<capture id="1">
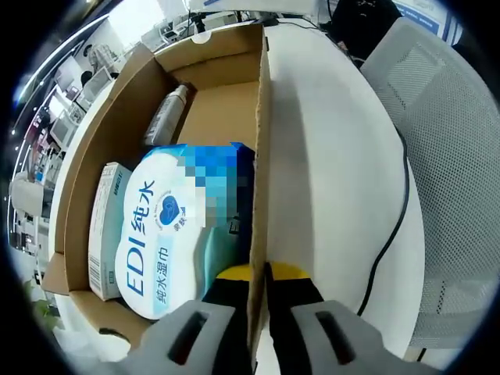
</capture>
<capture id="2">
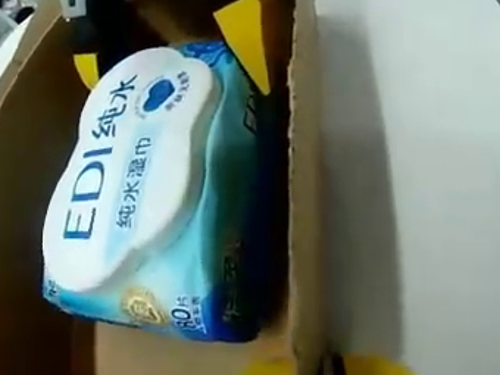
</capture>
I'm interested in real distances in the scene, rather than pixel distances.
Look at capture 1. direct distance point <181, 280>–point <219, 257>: 26 millimeters
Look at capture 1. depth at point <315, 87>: 177 millimeters
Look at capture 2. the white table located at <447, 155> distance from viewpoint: 133 millimeters
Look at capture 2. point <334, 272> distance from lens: 125 millimeters
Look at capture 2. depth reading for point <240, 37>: 115 millimeters
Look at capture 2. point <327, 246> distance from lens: 131 millimeters
